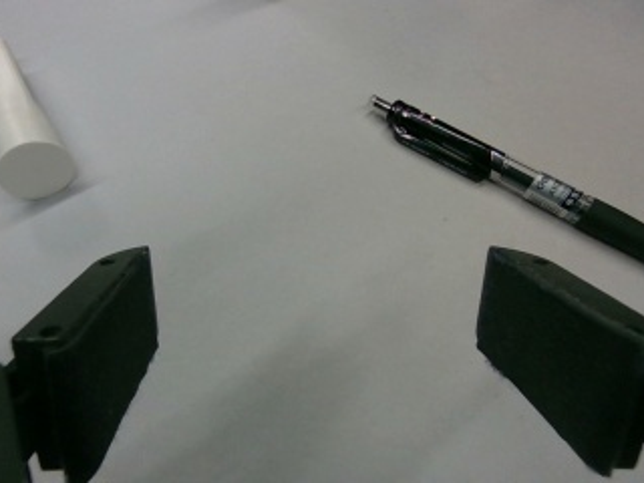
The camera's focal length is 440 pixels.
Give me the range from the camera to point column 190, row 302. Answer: I'd estimate 0.146 metres.
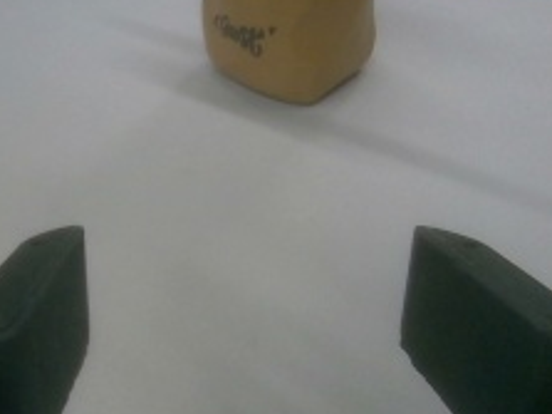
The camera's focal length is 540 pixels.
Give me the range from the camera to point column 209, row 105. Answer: I'd estimate 0.269 metres.
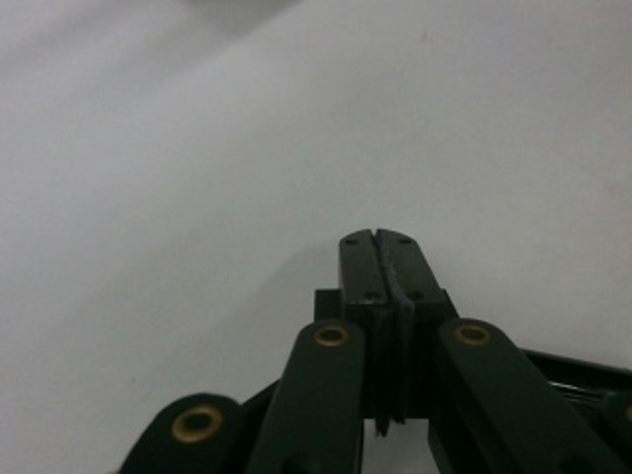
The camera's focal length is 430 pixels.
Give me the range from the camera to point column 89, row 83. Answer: I'd estimate 0.154 metres.
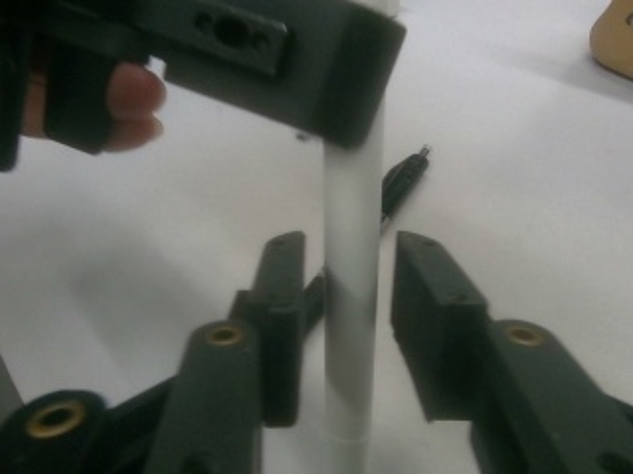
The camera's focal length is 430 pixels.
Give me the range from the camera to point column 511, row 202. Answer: I'd estimate 0.200 metres.
